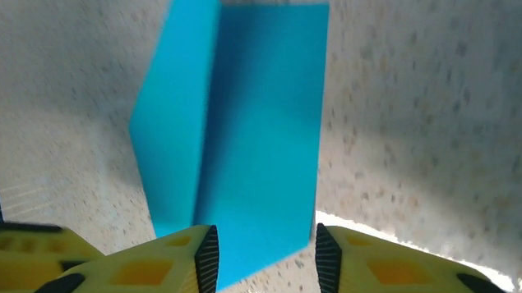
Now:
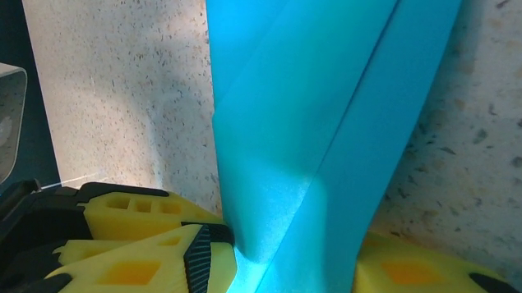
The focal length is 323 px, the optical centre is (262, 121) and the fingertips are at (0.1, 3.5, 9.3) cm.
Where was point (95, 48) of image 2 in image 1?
[54, 58]
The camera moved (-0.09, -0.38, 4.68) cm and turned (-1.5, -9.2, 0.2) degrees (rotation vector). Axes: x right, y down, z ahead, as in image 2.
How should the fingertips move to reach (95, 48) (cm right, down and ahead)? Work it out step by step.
Match in image 1: (54, 58)
Lens distortion: small
With the camera's turn undone = (54, 58) rotated by (1.5, 9.2, -0.2) degrees = (120, 55)
Disparity in x = 120 - 95 = 25 px
Pixels from centre = 120 - 262 = -142 px
Depth = (focal length × move right - pixels from centre × move ahead) / disparity = (323 × (-0.09) - (-142) × 4.68) / 25 = (-29.07 - (-664.56)) / 25 = 635.49 / 25 = 25.4 cm
Right of the camera ≈ -13.3 cm
Down from the camera ≈ -5.8 cm
Offset = (right, down, depth) - fingertips = (-13.3, -5.8, 25.4) - (0.1, 3.5, 9.3) = (-13.4, -9.3, 16.1) cm
Between the fingers? no
